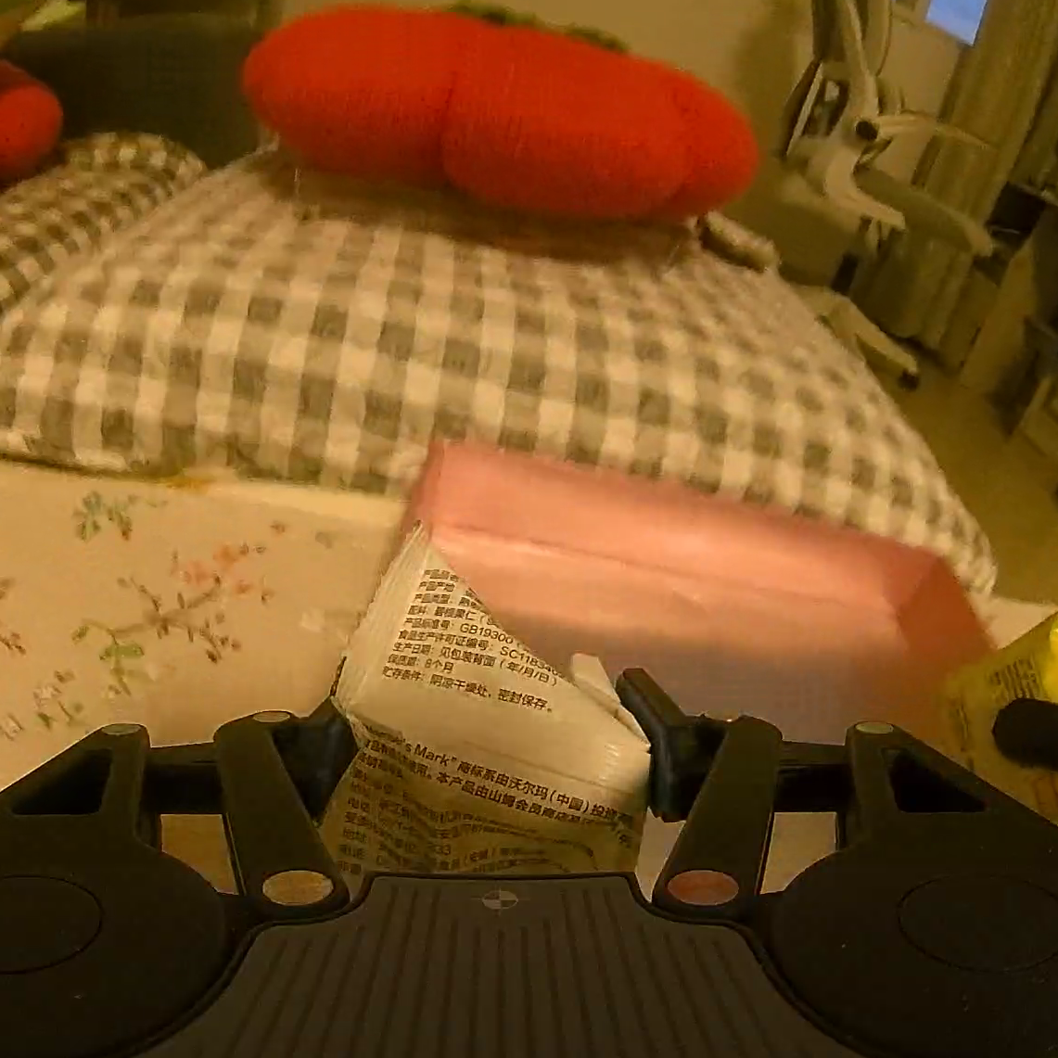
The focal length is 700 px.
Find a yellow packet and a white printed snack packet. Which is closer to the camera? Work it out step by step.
Yellow packet: at (1034, 667), depth ≈ 16.2 cm
White printed snack packet: at (492, 763), depth ≈ 11.0 cm
Compare the depths: 11.0 < 16.2
Answer: white printed snack packet
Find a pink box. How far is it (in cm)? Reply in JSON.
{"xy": [807, 625], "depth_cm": 29.8}
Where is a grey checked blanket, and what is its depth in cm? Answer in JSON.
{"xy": [286, 324], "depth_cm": 28.5}
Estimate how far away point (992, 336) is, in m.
1.727
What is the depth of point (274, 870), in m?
0.063
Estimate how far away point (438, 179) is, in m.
0.361
